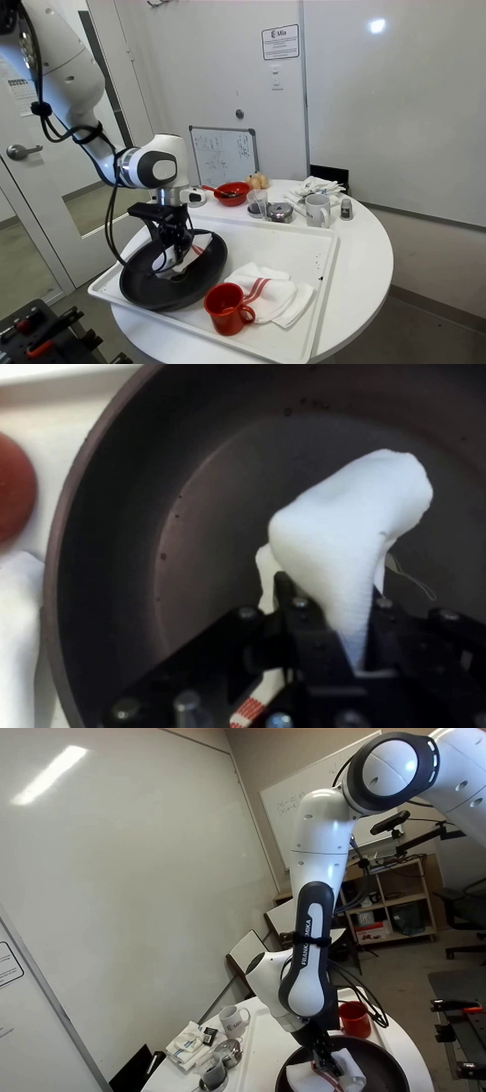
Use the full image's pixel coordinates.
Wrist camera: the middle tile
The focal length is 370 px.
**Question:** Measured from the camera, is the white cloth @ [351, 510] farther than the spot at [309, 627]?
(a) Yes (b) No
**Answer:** a

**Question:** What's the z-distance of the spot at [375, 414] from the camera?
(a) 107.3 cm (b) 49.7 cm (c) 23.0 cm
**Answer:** c

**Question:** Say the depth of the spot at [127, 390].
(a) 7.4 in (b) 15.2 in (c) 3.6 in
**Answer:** a

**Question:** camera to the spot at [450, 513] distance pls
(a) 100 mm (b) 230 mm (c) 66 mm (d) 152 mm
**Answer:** b

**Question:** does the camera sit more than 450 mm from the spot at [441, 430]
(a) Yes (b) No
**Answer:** b

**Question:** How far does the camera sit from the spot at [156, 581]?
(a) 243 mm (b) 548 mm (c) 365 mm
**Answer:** a

